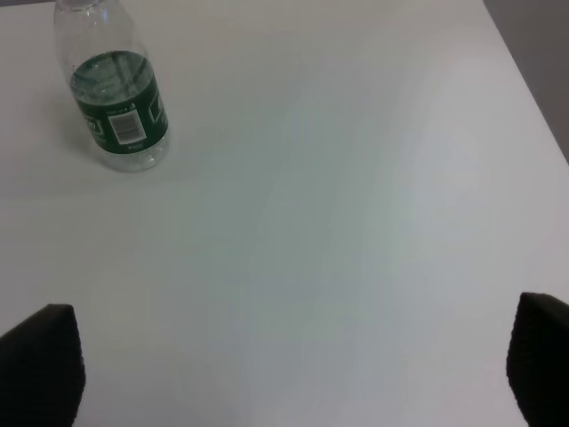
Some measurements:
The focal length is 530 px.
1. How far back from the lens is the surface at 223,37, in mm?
Approximately 543 mm.
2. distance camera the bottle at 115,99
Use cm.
Approximately 37.4 cm.
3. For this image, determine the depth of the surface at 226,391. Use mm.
I'd estimate 333 mm.
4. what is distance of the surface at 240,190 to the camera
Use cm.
It's roughly 42.7 cm from the lens.
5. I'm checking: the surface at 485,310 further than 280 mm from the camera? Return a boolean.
True
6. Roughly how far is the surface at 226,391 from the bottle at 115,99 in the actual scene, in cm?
Straight line: 21.0 cm.
